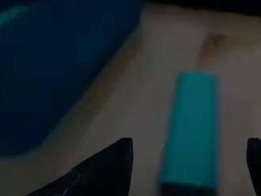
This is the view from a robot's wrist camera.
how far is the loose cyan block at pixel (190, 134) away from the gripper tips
Around 1.7 centimetres
